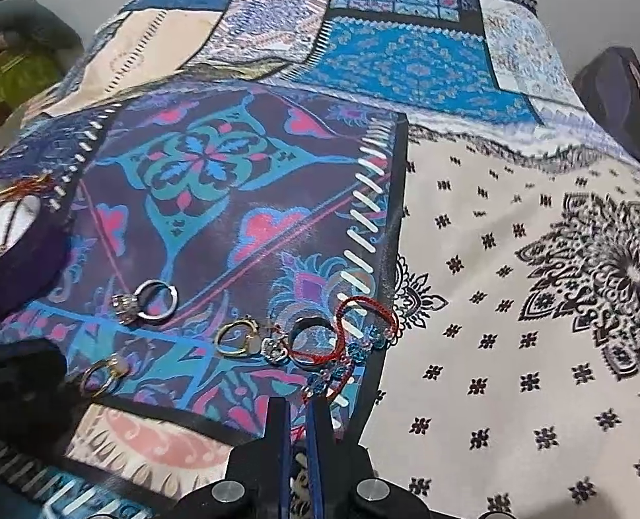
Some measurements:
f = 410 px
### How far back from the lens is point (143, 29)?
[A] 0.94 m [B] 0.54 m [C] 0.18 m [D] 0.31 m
[B]

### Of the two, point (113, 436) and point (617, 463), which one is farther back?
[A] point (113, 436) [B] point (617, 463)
[A]

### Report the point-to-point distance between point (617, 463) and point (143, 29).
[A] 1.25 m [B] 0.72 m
[B]

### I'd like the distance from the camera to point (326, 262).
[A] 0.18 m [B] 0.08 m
[A]

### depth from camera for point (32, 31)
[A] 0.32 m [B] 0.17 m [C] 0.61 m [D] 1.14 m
[D]

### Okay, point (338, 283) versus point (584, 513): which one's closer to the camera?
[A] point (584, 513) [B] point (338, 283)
[A]

